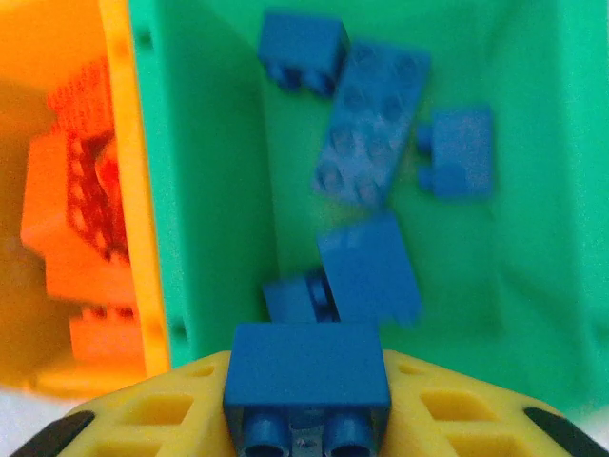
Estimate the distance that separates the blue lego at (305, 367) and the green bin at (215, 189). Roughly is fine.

8 cm.

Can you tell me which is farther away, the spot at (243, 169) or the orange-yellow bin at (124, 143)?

The spot at (243, 169).

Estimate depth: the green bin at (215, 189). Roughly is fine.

13 cm.

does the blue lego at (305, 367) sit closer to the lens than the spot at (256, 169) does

Yes.

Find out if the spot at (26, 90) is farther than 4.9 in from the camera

Yes.

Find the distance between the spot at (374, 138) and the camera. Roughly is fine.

15 cm.

